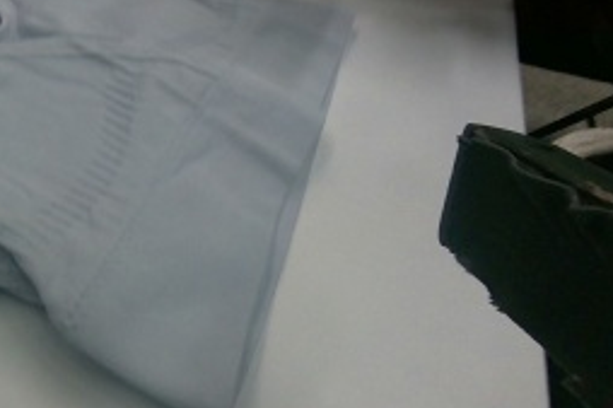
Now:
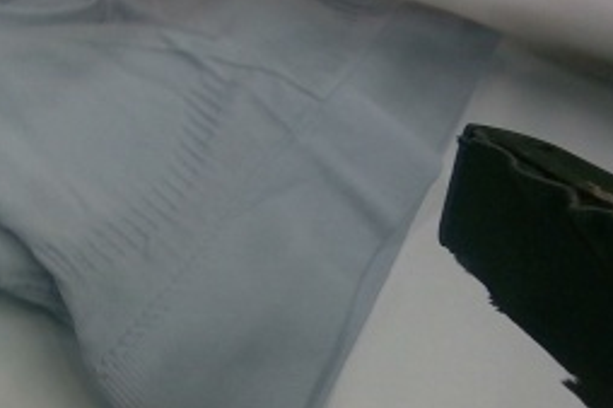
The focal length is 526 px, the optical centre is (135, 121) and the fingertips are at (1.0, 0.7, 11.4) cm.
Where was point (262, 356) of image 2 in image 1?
[205, 289]
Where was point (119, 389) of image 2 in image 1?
[89, 335]
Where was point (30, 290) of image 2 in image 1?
out of view
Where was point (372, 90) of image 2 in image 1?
[257, 66]
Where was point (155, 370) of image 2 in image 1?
[118, 313]
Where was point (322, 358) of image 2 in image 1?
[257, 283]
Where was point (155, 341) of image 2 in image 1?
[113, 290]
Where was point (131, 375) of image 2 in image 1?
[97, 321]
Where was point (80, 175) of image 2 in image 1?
[20, 168]
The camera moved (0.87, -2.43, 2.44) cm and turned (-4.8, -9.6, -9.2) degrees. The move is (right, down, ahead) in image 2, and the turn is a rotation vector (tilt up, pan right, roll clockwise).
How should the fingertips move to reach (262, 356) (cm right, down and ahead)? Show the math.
Match in image 1: (205, 289)
Lens distortion: small
Without the rotation = (205, 289) rotated by (4.8, 9.6, 9.2) degrees = (269, 262)
Disparity in y = 262 − 356 = -94 px
Pixels from centre = 262 − 121 = 141 px
Depth = (focal length × move down − pixels from centre × move ahead) / disparity = (526 × (-2.43) − 141 × 2.44) / (-94) = (-1278.18 − 344.04) / (-94) = -1622.22 / (-94) = 17.3 cm
Right of the camera = (x − centre x) × depth / focal length = (262 − 135) × 17.3 / 526 = 4.2 cm
Down from the camera = (y − centre y) × depth / focal length = (356 − 121) × 17.3 / 526 = 7.7 cm
From the fingertips = (right, down, depth) − fingertips = (4.2, 7.7, 17.3) − (1.0, 0.7, 11.4) = (3.2, 7.0, 5.9) cm
Is that point where the fingertips would close? no
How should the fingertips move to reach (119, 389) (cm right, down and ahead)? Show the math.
Match in image 1: (89, 335)
Lens distortion: small
Without the rotation = (89, 335) rotated by (4.8, 9.6, 9.2) degrees = (148, 282)
Disparity in y = 282 − 389 = -107 px
Pixels from centre = 282 − 121 = 161 px
Depth = (focal length × move down − pixels from centre × move ahead) / disparity = (526 × (-2.43) − 161 × 2.44) / (-107) = (-1278.18 − 392.84) / (-107) = -1671.02 / (-107) = 15.6 cm
Right of the camera = (x − centre x) × depth / focal length = (119 − 135) × 15.6 / 526 = -0.5 cm
Down from the camera = (y − centre y) × depth / focal length = (389 − 121) × 15.6 / 526 = 7.9 cm
From the fingertips = (right, down, depth) − fingertips = (-0.5, 7.9, 15.6) − (1.0, 0.7, 11.4) = (-1.5, 7.2, 4.2) cm
Is that point where the fingertips would close? no
